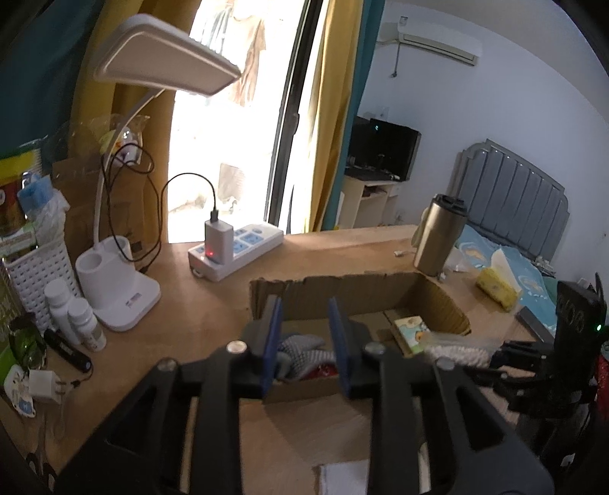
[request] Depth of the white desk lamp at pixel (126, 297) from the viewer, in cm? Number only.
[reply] 24.0
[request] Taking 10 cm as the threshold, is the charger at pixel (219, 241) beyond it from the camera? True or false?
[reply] true
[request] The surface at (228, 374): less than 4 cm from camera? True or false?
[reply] false
